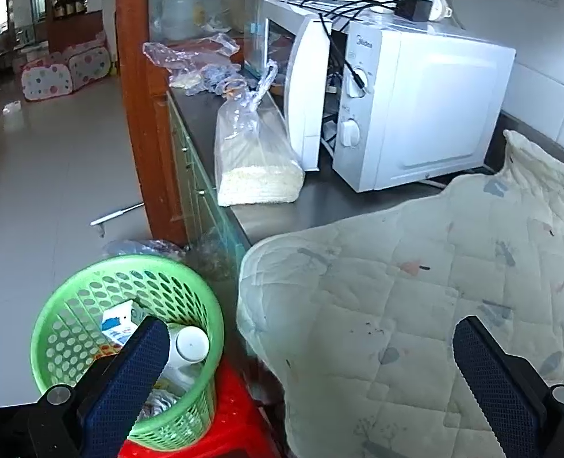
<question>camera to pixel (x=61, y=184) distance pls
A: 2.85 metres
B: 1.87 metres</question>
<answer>B</answer>
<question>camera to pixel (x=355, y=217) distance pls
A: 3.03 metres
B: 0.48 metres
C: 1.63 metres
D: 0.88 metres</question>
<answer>B</answer>
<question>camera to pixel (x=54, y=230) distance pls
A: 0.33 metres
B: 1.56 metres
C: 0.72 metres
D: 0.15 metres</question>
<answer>B</answer>
